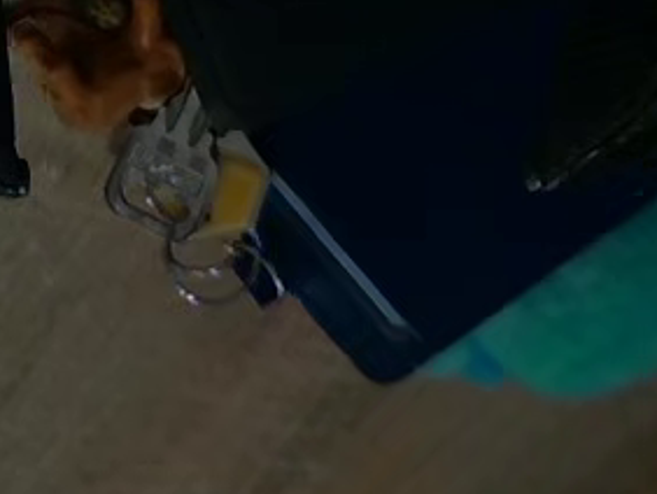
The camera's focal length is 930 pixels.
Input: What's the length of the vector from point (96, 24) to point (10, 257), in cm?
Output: 6.1 cm.
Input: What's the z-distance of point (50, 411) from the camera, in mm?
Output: 235 mm.
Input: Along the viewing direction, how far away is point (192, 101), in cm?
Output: 16.3 cm.
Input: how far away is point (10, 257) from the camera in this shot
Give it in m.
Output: 0.193 m.
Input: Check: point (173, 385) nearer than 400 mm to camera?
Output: Yep.
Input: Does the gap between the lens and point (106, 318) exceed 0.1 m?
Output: Yep.
